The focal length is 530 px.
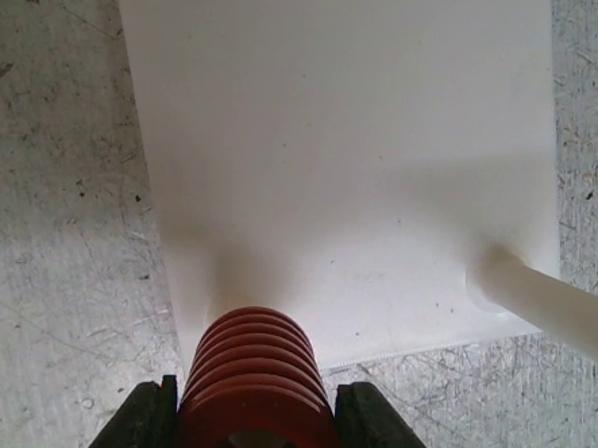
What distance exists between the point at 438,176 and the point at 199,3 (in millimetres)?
90

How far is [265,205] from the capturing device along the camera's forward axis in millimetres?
164

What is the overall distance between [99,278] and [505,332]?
0.138 m

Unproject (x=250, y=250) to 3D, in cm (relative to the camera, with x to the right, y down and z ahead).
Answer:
(-1.6, 0.8, 16.6)

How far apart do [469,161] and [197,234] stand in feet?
0.294

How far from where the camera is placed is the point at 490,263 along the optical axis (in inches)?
7.07

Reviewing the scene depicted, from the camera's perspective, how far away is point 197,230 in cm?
16.3

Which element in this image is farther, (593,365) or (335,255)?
(593,365)

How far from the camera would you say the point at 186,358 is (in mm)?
170

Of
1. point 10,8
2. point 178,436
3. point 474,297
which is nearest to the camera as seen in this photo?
point 178,436

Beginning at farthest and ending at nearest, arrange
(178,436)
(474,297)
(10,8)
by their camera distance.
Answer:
(474,297), (10,8), (178,436)

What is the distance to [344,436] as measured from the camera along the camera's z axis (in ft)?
0.278

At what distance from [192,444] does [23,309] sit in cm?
10.2

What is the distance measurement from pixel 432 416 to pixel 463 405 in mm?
12

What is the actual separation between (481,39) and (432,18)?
0.017 m

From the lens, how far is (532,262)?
7.18 inches

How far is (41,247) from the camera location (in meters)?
0.156

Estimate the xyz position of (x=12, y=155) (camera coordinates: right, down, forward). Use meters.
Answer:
(-0.085, -0.020, 0.151)

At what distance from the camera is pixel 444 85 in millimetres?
167

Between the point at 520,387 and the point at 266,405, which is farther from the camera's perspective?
the point at 520,387

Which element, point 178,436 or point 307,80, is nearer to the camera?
point 178,436

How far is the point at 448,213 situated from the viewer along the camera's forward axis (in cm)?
17.5

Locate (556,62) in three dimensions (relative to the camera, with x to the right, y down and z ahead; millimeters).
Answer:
(82, -51, 173)
